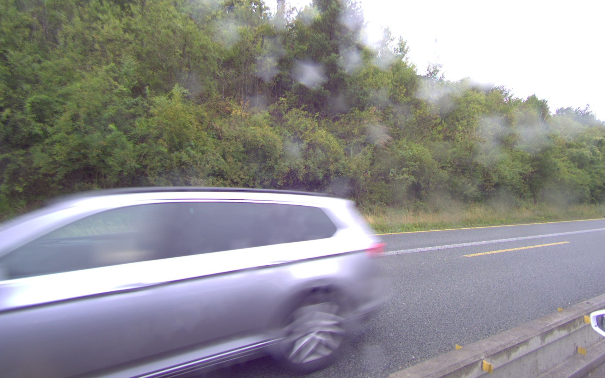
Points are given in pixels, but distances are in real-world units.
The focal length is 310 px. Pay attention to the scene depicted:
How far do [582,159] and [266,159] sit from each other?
119 feet

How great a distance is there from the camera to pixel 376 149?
62.9ft

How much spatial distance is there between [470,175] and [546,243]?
1256cm

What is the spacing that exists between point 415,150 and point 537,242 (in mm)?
9303

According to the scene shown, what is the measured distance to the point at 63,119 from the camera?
888 cm

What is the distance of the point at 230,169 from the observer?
488 inches

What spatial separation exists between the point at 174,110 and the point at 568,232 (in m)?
15.4

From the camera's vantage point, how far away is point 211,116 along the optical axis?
14.6 meters

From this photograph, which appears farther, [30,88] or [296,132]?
[296,132]

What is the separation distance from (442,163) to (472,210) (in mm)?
4012

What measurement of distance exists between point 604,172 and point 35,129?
48.9m

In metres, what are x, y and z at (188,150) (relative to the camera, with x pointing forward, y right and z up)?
(11.10, -4.14, 1.41)

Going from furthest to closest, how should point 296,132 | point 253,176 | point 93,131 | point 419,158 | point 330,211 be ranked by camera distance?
point 419,158 → point 296,132 → point 253,176 → point 93,131 → point 330,211

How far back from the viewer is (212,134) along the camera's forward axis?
13479 millimetres

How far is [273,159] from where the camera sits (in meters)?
13.6

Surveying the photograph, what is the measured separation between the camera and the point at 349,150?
16.1 meters

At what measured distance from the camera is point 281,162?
12.9 metres

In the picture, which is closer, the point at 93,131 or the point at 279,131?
the point at 93,131

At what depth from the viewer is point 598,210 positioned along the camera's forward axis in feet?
81.3

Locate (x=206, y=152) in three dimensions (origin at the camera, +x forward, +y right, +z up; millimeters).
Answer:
(11340, -3594, 1356)

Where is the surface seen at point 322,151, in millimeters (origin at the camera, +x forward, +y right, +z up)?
(16084, 927, 1980)

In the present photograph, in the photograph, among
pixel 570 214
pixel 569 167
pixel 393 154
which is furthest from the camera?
pixel 569 167

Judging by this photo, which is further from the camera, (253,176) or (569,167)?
(569,167)
